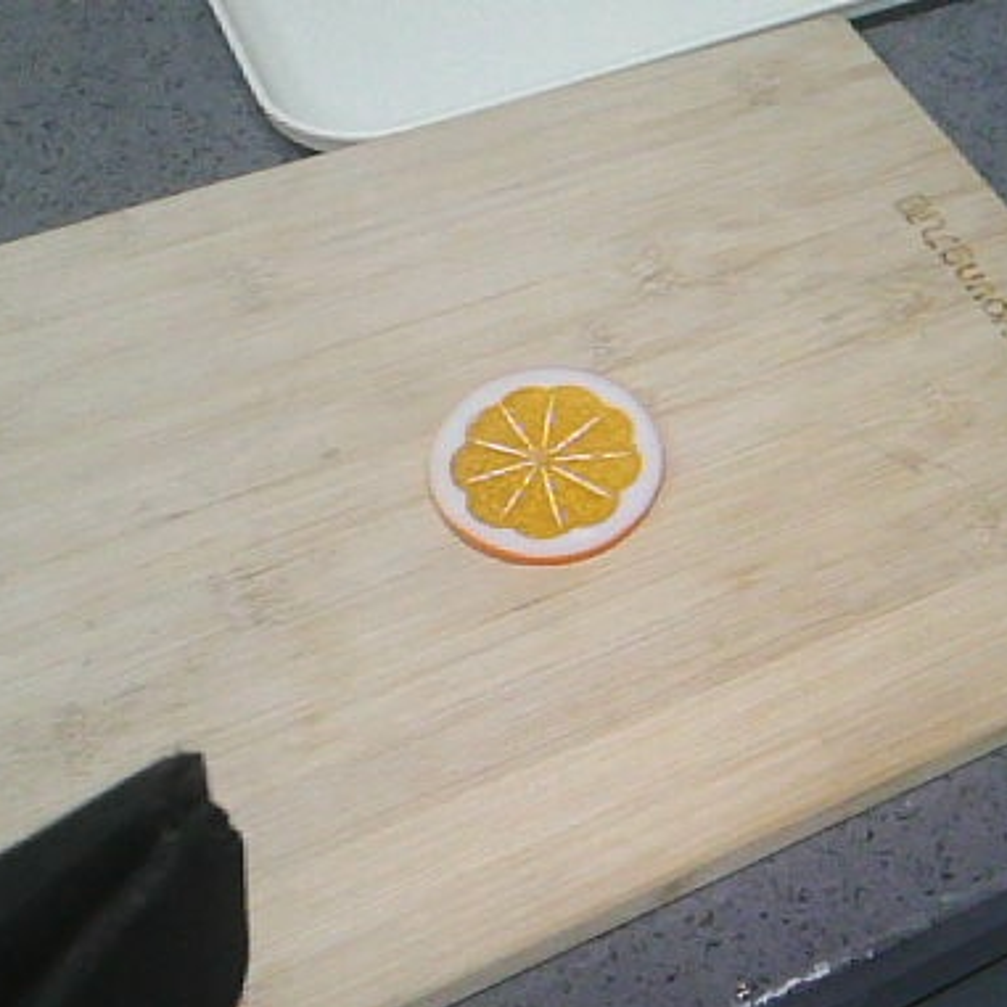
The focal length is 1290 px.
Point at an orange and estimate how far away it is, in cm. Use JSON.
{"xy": [551, 455], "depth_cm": 31.7}
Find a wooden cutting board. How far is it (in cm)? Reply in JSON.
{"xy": [146, 535], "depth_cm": 30.4}
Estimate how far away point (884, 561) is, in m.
0.308
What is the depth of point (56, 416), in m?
0.321
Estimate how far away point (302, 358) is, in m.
0.335
